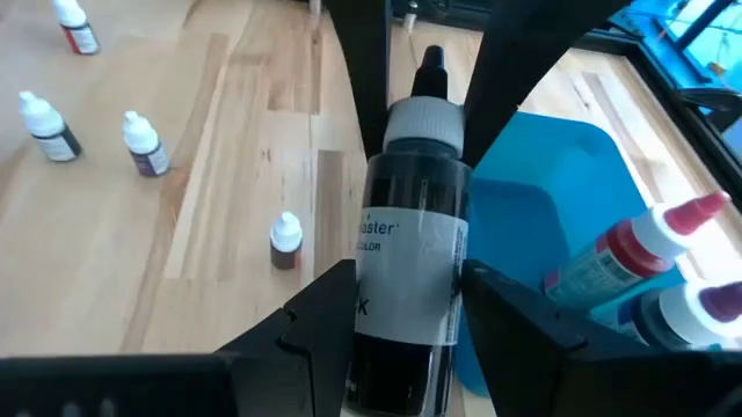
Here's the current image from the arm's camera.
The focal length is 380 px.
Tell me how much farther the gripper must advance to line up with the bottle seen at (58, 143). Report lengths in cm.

13.7

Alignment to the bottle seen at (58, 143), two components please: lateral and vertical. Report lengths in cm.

21.2 to the left, then 1.3 up

